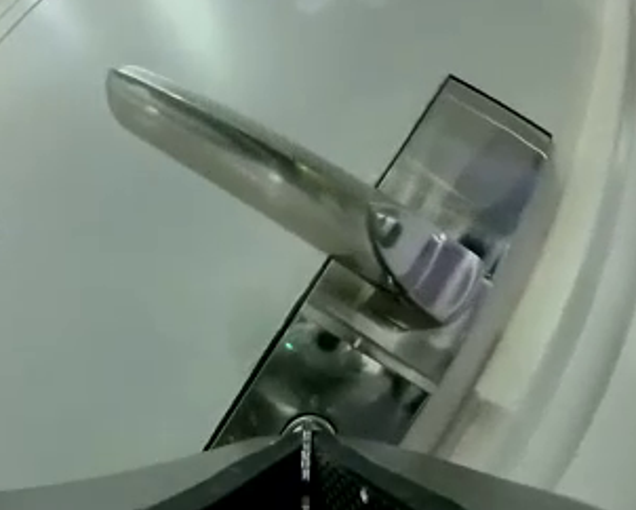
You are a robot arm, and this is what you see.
Verify: the handle at x=253, y=165 has smaller depth from the camera than the surface at x=493, y=279. Yes or no?
yes
how about the surface at x=586, y=203, is it farther than 200 millimeters from the camera
Yes or no?
no
Out of the surface at x=495, y=409 and the surface at x=161, y=20, which is closer in?
The surface at x=495, y=409, by the look of it.
distance camera the surface at x=506, y=55
Report lengths in mm.
Roughly 177 millimeters.
Is the surface at x=415, y=11 nearer than 80 millimeters to the camera or not? Yes or no?
no
Depth reading at the surface at x=241, y=55, in mm?
Somewhere near 182 millimeters.
